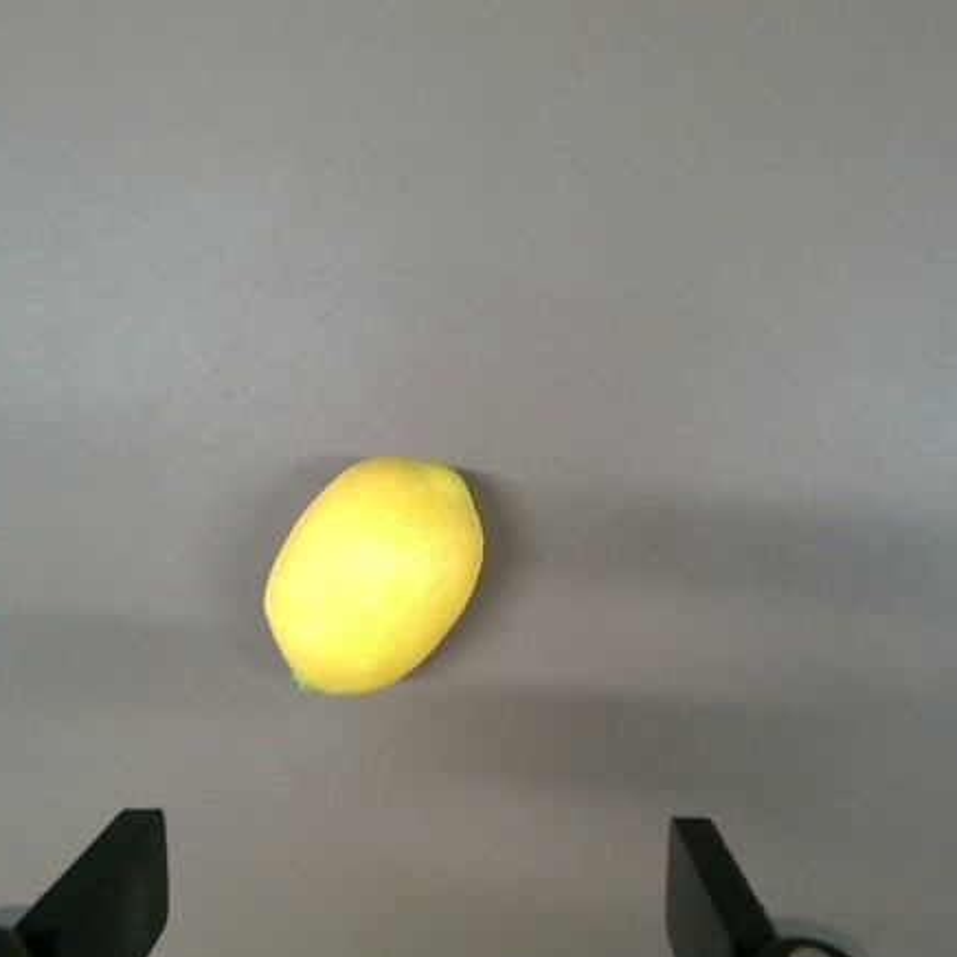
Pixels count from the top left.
Q: Compared to 40 mm, is the lemon located at x=374, y=571 wider?
A: yes
Q: How far does the camera sit from the lemon located at x=374, y=571?
A: roughly 265 mm
